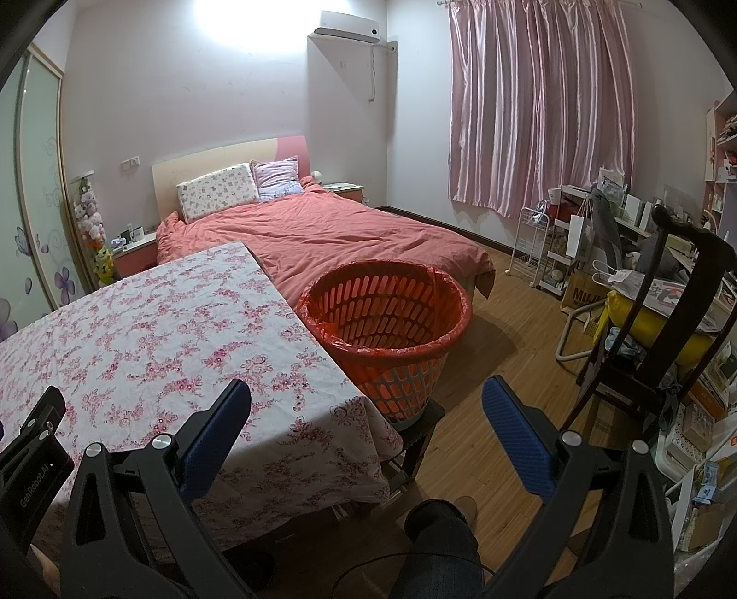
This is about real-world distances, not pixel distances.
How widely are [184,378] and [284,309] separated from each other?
0.580ft

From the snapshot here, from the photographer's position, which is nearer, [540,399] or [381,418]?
[381,418]

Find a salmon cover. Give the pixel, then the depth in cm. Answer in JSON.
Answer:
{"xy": [332, 235], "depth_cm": 142.2}

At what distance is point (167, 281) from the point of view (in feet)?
1.61

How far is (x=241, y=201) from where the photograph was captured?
2046 millimetres

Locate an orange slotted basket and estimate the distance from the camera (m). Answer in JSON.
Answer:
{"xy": [387, 318], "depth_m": 0.610}

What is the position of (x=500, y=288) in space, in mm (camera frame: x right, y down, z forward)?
(944, -89, 1887)

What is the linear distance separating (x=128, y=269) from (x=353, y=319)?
211.6 cm

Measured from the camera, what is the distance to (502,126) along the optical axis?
189.7 cm

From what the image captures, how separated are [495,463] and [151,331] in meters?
1.09

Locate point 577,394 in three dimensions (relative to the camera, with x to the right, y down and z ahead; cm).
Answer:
(100.1, 44.9, 103.9)

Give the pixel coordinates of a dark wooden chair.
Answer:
(663, 332)

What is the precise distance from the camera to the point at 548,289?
1808 mm

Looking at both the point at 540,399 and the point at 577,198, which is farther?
the point at 577,198

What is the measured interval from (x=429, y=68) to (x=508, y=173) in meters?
1.48

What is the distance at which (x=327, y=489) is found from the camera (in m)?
0.31

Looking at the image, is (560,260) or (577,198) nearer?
(577,198)

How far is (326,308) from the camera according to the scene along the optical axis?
0.53m

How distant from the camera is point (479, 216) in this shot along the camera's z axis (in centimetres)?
255.9

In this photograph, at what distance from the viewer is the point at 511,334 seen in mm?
1455
